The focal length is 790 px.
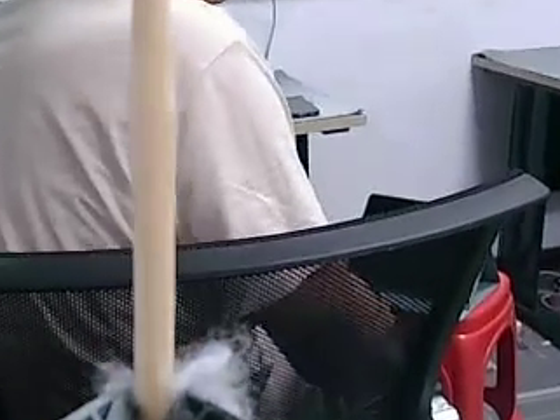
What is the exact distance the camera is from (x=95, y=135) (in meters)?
0.62

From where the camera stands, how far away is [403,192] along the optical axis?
2.42m

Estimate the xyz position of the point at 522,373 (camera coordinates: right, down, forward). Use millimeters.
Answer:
(606, 415, 2050)

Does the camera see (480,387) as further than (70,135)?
Yes

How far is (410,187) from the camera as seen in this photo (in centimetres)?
242.4

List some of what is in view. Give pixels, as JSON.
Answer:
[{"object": "wooden chopstick", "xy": [152, 182]}]

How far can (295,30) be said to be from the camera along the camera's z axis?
220.3cm

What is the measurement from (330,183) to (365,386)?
5.417 ft

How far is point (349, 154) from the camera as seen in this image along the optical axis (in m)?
2.35

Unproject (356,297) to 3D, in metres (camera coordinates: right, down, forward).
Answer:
(0.062, 0.071, 0.650)

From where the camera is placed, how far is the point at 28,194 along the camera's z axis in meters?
0.63

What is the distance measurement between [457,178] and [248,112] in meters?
1.88

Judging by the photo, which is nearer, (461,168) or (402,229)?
(402,229)

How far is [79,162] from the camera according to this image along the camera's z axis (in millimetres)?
622

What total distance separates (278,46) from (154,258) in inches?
83.95

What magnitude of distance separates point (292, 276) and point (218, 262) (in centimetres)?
6.7

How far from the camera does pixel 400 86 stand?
2.32 metres

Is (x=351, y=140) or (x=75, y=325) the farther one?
(x=351, y=140)
